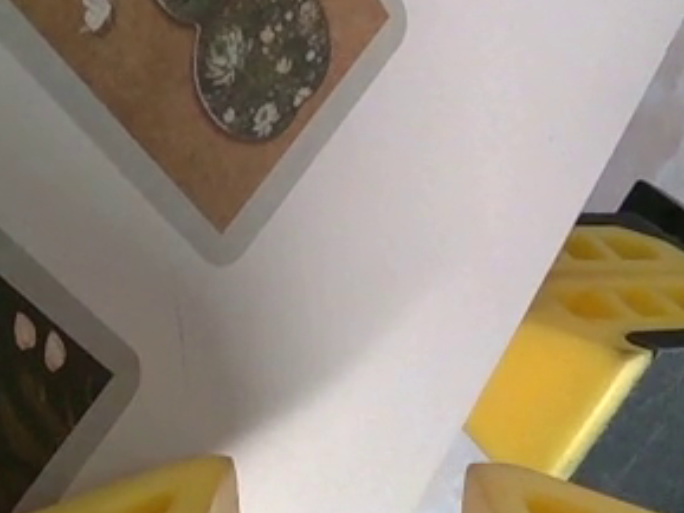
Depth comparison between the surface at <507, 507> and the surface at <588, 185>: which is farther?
The surface at <588, 185>
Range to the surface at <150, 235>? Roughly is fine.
90mm
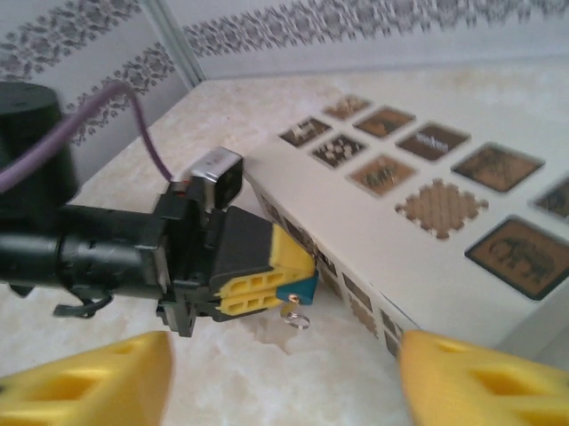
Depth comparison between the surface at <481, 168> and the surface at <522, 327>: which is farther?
The surface at <481, 168>
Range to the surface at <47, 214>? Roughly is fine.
196mm
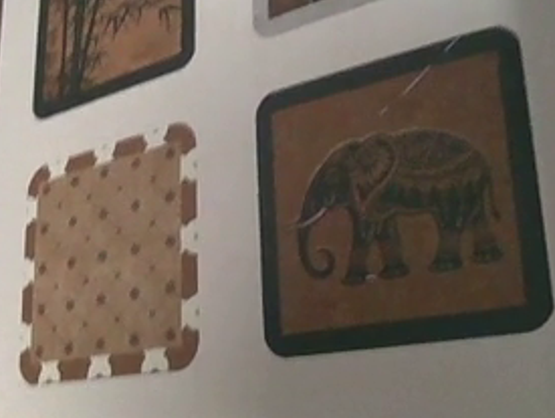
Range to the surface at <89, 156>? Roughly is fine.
141mm
